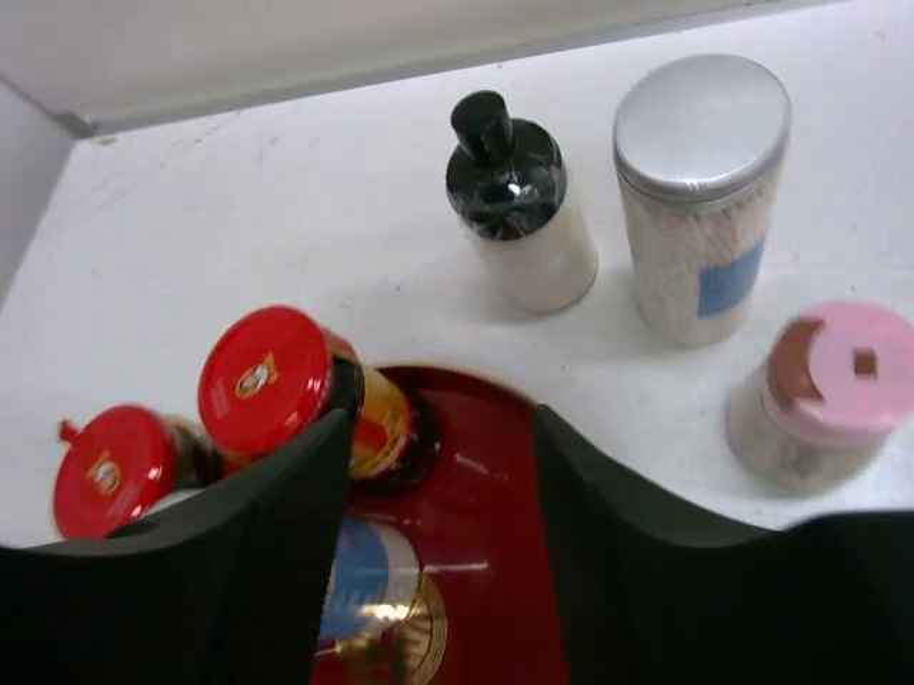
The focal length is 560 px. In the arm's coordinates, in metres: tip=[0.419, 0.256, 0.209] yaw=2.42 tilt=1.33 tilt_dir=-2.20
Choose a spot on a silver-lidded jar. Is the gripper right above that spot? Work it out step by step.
Silver-lidded jar: at (699, 157)
Going straight down, the gripper lands at: (573, 517)
Offset right in the picture ≈ 0.080 m
Offset up in the picture ≈ 0.092 m
Picture right, in the arm's axes = (cos(yaw), sin(yaw)) = (cos(2.42), sin(2.42)) = (-0.751, 0.661)
Picture up, in the arm's axes = (-sin(yaw), cos(yaw)) = (-0.661, -0.751)
Move = offset right * picture right + offset up * picture up = 0.080 * (-0.751, 0.661) + 0.092 * (-0.661, -0.751) = (-0.121, -0.016) m
Target = tip + move = (0.419, 0.256) + (-0.121, -0.016) = (0.298, 0.240) m
Length of the move = sqrt((-0.121)^2 + (-0.016)^2) = 0.122 m
Lined up (within 0.02 m)? 0.122 >= 0.02, so no
